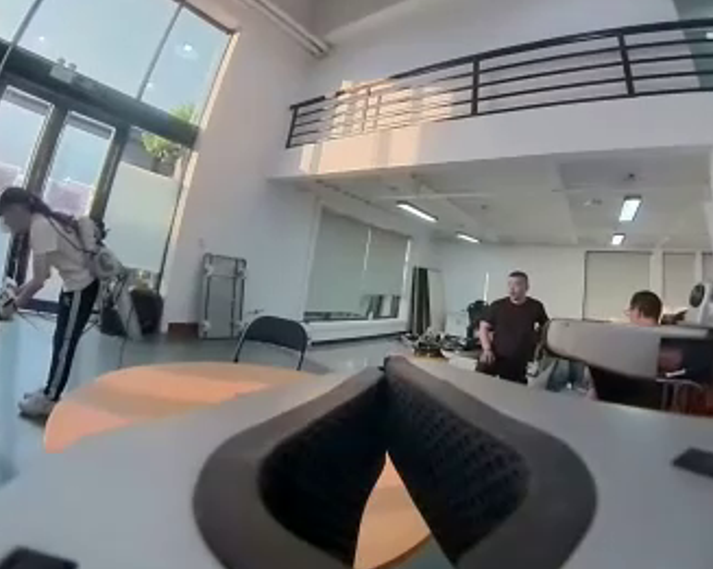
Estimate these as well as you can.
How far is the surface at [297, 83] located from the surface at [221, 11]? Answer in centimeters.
roughly 160.5 centimeters

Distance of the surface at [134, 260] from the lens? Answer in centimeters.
It's about 370.4 centimeters away.

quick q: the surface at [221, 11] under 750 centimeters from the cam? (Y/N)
Y.

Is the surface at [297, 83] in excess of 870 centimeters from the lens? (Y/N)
N.

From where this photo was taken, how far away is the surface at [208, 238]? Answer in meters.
The surface at [208, 238] sits about 4.146 meters away.

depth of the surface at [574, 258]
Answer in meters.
It's about 6.085 meters away.

